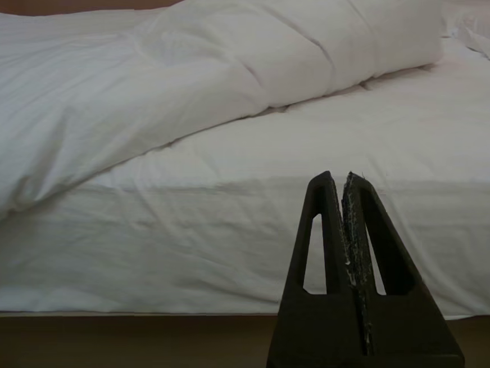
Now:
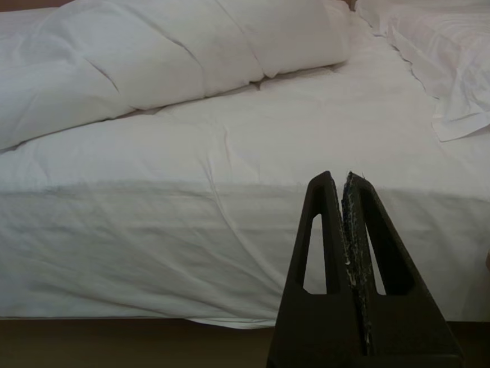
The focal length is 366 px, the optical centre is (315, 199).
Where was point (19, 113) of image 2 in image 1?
[180, 110]
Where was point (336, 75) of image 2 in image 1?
[435, 75]
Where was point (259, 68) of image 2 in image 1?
[374, 67]
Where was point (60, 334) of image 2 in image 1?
[182, 331]
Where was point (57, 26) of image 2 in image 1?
[191, 25]
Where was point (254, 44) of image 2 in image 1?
[378, 43]
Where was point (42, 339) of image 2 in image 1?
[162, 336]
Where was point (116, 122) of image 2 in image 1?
[257, 120]
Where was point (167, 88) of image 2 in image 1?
[301, 86]
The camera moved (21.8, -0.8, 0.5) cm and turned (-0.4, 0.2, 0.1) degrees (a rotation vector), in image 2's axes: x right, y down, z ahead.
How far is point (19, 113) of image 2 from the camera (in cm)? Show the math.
Same point in image 1: (180, 110)
Lens distortion: small
Corrected for the turn = (180, 110) rotated by (0.4, -0.2, -0.1) degrees = (178, 107)
Disparity in x = 178 − 19 = 159 px
Pixels from centre = 178 − 315 = -137 px
Depth = (focal length × move right − pixels from centre × move ahead) ÷ disparity = (366 × 21.8 − (-137) × 0.5) ÷ 159 = (7978.8 − (-68.5)) ÷ 159 = 8047.3 ÷ 159 = 50.6 cm
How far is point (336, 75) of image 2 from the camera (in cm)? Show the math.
Same point in image 1: (435, 75)
Lens distortion: small
Corrected for the turn = (435, 75) rotated by (0.4, -0.2, -0.1) degrees = (434, 72)
Disparity in x = 434 − 336 = 98 px
Pixels from centre = 434 − 315 = 119 px
Depth = (focal length × move right − pixels from centre × move ahead) ÷ disparity = (366 × 21.8 − 119 × 0.5) ÷ 98 = (7978.8 − 59.5) ÷ 98 = 7919.3 ÷ 98 = 80.8 cm
